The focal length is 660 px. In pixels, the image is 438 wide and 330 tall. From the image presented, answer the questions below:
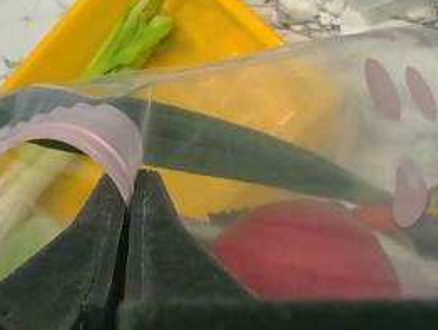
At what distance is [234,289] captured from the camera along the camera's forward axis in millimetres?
85

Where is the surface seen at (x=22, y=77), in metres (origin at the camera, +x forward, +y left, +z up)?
(0.579, 0.178, 0.078)

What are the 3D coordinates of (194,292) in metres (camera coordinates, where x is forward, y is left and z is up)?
(0.083, 0.003, -0.016)

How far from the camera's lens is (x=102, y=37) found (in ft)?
1.950

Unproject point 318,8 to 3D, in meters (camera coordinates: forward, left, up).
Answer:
(0.524, -0.079, 0.125)

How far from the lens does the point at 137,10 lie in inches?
22.31

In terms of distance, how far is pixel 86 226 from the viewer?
107 millimetres

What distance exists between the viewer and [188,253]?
9.7cm

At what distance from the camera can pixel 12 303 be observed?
76 millimetres

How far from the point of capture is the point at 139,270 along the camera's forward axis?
91 mm

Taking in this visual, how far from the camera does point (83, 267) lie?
91mm

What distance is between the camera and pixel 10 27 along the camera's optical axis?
691mm
